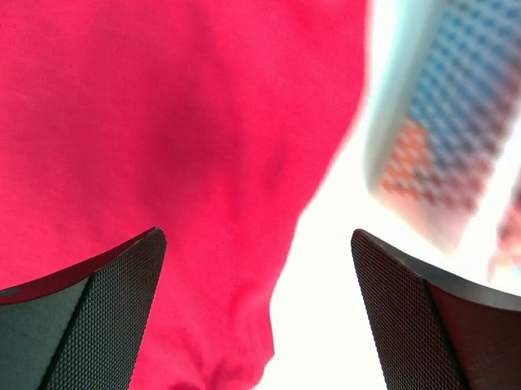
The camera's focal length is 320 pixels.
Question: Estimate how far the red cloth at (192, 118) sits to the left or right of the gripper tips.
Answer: left 3.5 centimeters

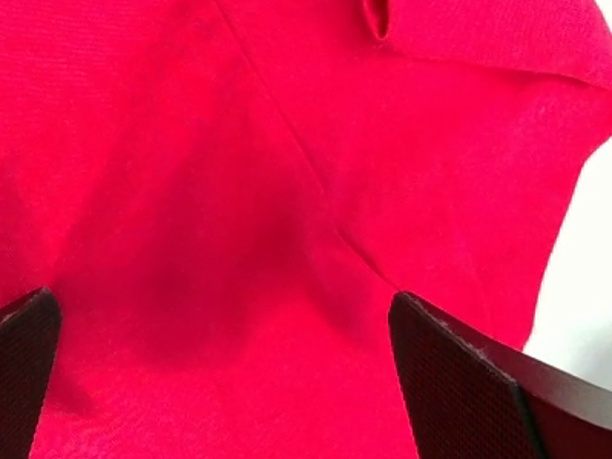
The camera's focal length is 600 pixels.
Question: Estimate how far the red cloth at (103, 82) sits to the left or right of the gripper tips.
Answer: left 2.7 centimeters

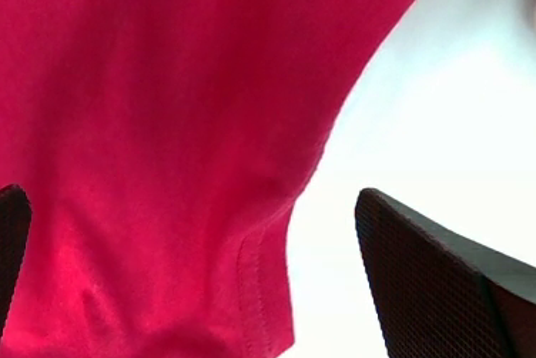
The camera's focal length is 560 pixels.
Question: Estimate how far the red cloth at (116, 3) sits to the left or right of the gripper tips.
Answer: left 2.1 centimeters

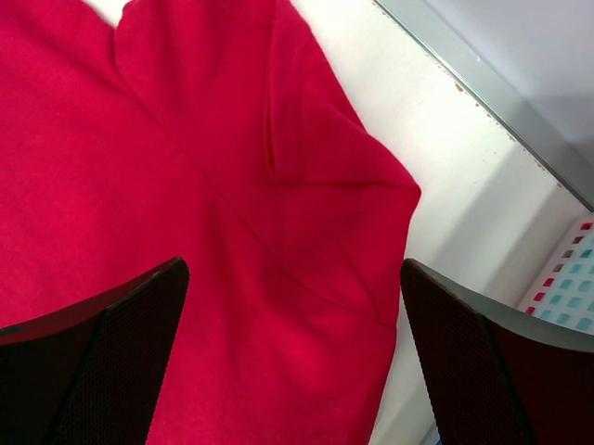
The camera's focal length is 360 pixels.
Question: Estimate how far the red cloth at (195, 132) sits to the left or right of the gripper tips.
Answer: left 5.1 centimeters

